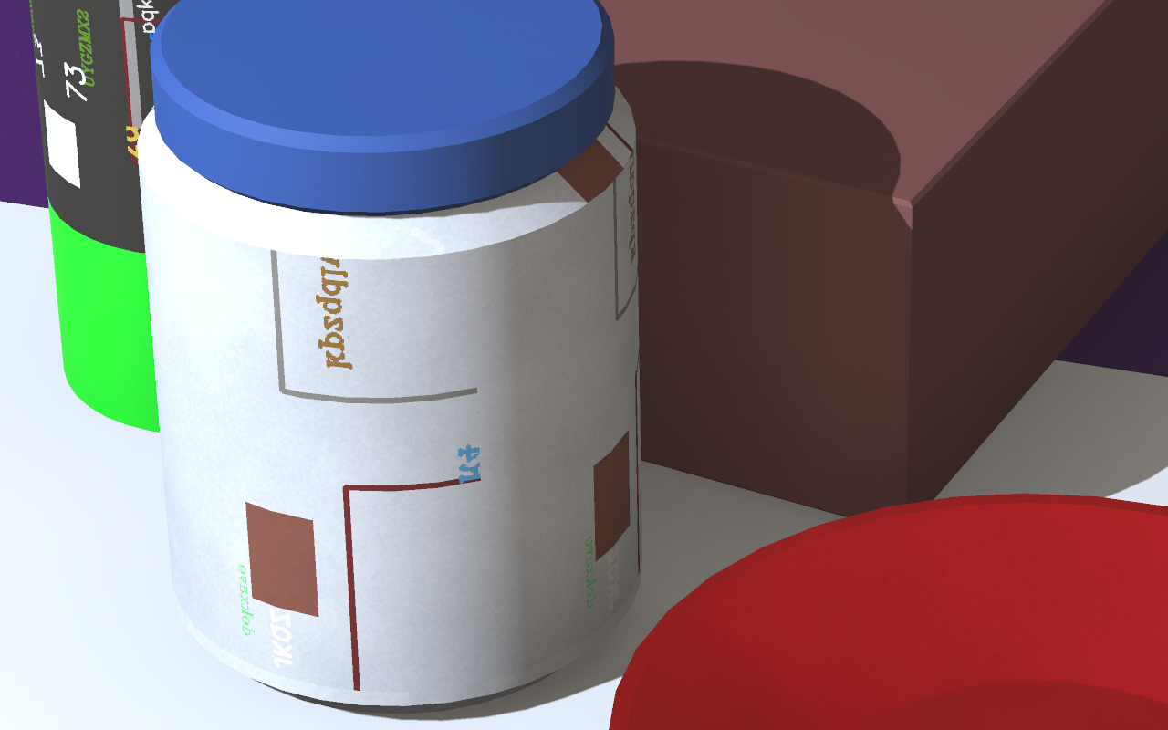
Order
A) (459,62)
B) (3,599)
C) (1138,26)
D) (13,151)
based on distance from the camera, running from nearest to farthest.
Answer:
(459,62) < (3,599) < (1138,26) < (13,151)

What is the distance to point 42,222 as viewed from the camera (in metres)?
0.952

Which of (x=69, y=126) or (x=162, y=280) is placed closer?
(x=162, y=280)

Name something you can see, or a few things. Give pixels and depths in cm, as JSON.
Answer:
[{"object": "jar", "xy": [395, 340], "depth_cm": 75.4}]

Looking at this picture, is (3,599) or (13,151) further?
(13,151)

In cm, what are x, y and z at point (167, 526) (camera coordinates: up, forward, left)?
(-2.9, 81.4, 7.4)

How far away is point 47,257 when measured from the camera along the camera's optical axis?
94.0cm

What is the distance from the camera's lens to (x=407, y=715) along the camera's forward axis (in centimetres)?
80.0

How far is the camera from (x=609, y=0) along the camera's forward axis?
878 mm

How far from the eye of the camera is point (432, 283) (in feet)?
2.456

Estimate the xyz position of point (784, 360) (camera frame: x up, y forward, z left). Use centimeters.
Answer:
(0.1, 83.9, -3.7)

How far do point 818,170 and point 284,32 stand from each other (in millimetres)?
107

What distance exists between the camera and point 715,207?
2.723 ft

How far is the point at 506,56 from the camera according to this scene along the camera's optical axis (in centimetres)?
76.3

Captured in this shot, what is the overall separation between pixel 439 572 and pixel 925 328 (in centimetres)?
10.9

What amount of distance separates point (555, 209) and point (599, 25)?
0.036 metres

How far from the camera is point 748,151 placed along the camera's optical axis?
2.709ft

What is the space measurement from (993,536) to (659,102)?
103 millimetres
